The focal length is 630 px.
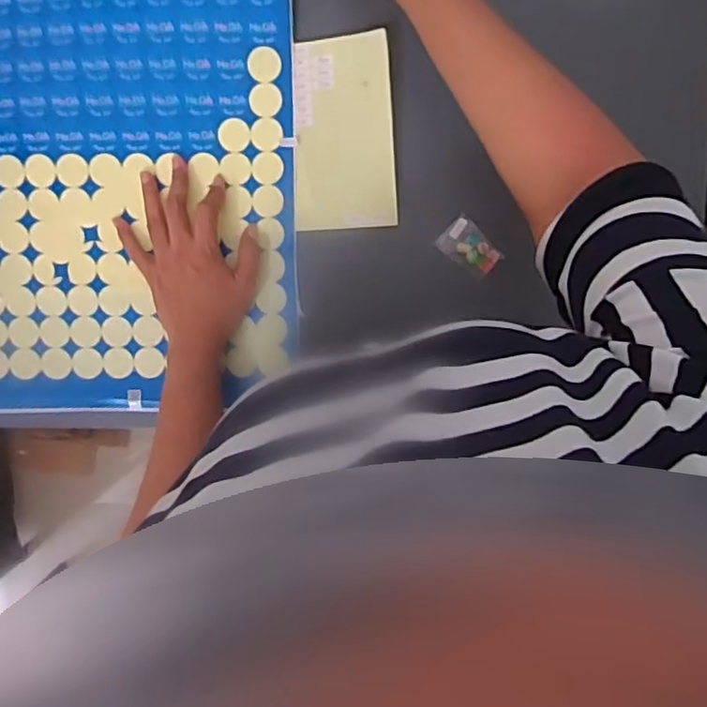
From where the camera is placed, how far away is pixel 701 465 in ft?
0.776

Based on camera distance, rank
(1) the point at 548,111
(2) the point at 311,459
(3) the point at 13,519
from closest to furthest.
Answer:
(2) the point at 311,459, (1) the point at 548,111, (3) the point at 13,519

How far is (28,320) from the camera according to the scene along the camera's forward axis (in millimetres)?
579

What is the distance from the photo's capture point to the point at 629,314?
327 millimetres

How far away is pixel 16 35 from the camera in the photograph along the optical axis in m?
0.549

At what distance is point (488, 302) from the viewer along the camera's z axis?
0.560m

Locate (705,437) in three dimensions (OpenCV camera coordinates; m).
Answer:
(0.136, 0.032, 0.242)

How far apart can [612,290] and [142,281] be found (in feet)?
1.348

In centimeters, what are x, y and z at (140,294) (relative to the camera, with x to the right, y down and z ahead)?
(-19.7, -5.4, 58.0)

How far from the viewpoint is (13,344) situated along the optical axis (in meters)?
0.579

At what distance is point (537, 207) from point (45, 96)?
43.4 centimetres

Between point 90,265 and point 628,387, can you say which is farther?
point 90,265

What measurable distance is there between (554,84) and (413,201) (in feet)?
0.544

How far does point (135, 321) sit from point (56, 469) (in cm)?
92.8

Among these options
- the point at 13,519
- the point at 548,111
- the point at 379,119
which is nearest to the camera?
the point at 548,111

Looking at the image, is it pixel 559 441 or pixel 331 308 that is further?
pixel 331 308

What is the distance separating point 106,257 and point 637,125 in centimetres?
50.5

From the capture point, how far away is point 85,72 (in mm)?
547

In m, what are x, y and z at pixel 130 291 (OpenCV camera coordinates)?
(-0.206, -0.058, 0.579)

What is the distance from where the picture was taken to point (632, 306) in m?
0.328

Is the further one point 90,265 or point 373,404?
point 90,265

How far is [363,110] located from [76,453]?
43.59 inches

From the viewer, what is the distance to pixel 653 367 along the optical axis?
29.6 cm
